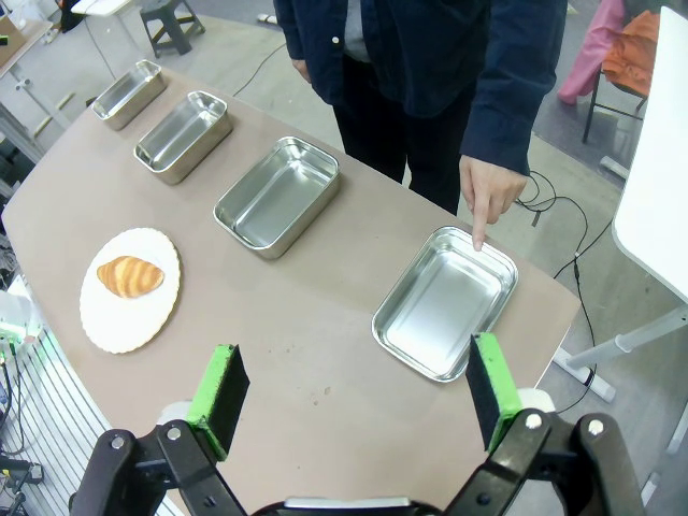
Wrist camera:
Query: Give the pixel coordinates of any container.
Result: (446, 304)
